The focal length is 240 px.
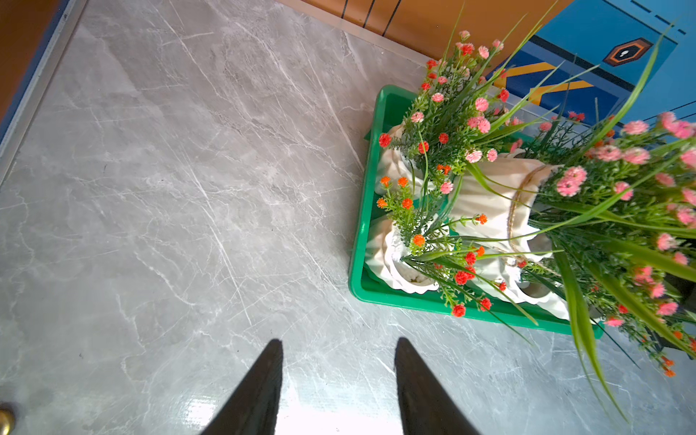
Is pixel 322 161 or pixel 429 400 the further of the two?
pixel 322 161

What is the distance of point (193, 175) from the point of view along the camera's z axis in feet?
0.962

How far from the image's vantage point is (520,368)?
0.367m

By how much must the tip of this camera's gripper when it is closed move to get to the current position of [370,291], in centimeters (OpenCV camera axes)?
(3.1, 2.8, 16.7)

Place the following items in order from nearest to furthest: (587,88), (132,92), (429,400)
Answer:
(429,400) < (132,92) < (587,88)

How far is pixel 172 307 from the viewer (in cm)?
26.9

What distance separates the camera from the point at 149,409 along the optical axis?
0.824ft

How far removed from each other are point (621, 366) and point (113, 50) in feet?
2.860

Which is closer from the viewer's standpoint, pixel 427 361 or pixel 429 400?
pixel 429 400

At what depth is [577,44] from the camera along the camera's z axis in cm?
36.2

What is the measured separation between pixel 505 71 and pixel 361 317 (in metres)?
0.459

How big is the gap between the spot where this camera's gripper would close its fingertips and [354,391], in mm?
261

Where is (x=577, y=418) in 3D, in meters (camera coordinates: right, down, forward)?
(0.367, 0.298, 0.379)

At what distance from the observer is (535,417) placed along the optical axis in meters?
0.361

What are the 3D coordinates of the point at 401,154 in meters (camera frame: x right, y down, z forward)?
(0.065, -0.059, 0.261)

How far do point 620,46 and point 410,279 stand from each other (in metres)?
0.454

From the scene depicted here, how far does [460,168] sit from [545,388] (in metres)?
0.389

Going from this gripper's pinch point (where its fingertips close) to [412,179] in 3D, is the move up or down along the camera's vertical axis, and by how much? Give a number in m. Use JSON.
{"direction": "up", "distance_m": 0.083}

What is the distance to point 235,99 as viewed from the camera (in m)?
0.318

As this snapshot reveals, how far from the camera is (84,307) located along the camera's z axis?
0.820 feet

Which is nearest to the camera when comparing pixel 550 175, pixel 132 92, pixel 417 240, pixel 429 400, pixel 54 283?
pixel 429 400

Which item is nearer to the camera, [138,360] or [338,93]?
[138,360]

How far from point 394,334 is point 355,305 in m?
0.067

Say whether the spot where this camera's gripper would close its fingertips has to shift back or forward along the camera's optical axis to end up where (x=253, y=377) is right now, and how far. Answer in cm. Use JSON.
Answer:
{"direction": "back", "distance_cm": 2.2}

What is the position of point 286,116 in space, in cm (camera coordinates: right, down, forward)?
(-7.4, -12.3, 33.2)

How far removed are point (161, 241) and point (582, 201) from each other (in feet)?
1.310

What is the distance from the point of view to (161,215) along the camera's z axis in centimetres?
27.9
